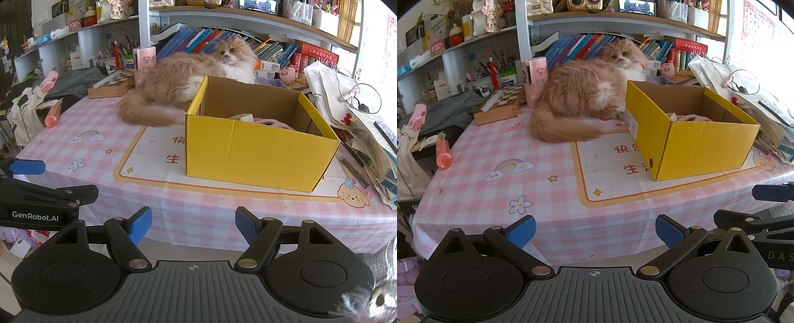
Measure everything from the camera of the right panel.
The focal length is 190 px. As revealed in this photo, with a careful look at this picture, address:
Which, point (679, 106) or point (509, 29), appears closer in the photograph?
point (679, 106)

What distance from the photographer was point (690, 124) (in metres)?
0.239

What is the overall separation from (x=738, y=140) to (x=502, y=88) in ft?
2.651

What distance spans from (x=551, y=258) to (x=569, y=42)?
2.530ft

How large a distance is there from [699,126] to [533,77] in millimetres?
477

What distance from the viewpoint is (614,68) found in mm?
509

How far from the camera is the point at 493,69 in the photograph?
0.573 meters

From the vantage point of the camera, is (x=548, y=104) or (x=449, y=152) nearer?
(x=449, y=152)

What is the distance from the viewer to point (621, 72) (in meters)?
0.516

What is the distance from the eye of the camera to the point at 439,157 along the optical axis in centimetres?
32.0

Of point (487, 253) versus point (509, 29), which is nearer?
point (487, 253)

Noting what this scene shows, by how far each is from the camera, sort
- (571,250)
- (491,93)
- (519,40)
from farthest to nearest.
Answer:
(491,93)
(519,40)
(571,250)

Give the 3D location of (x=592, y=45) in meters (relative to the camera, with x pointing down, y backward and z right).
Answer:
(-0.530, -0.653, -0.016)

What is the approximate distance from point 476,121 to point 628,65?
21.22 inches

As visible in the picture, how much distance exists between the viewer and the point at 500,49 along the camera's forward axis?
70.9 cm

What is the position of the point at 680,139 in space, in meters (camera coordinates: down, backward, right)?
(-0.047, -0.256, 0.126)

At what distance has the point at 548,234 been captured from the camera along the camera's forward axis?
0.885 feet

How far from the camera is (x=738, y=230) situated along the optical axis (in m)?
0.075

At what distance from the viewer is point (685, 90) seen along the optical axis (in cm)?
41.1

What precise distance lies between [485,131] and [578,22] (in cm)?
70.3

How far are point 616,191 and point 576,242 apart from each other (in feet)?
0.349

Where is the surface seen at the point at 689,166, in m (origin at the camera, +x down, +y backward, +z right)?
(-0.008, -0.300, 0.163)

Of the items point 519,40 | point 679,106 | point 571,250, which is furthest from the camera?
point 519,40
